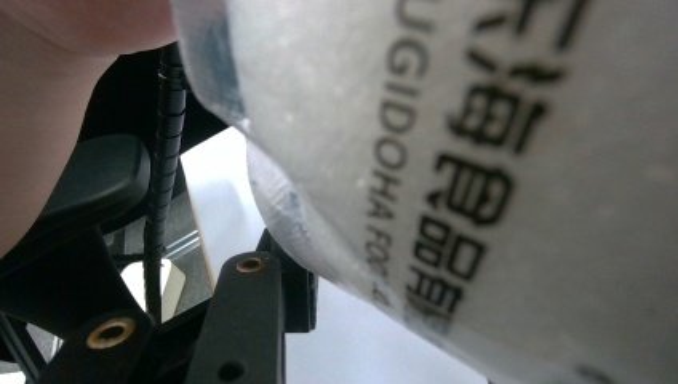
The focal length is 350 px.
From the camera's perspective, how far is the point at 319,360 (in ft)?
0.66

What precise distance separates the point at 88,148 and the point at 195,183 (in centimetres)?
10.3

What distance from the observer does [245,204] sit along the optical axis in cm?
30.8

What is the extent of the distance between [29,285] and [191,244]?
105.8cm

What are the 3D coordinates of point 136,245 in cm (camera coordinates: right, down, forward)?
(-76.5, 20.5, 131.2)

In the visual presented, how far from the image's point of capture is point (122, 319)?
0.07 meters

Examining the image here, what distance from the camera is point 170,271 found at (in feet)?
3.62

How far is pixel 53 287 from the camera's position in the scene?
0.870 feet

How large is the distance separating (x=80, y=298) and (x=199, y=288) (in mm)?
957

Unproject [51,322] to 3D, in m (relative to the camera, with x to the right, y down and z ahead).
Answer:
(-0.237, 0.108, 0.285)

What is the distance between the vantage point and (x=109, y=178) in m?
0.23

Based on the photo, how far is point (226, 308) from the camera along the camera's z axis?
0.07m

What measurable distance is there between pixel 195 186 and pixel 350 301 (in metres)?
0.21

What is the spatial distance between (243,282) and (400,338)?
0.469ft

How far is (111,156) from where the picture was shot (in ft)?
0.81

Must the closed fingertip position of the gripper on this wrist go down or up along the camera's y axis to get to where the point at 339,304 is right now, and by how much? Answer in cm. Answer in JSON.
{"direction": "down", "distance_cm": 6.5}

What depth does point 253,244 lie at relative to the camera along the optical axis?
275mm

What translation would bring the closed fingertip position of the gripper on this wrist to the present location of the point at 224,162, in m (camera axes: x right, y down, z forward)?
(-0.125, -0.036, 0.242)

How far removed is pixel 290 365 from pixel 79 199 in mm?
166

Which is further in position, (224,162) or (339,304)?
(224,162)

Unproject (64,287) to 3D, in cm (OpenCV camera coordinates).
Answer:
(-21.5, 7.5, 27.1)
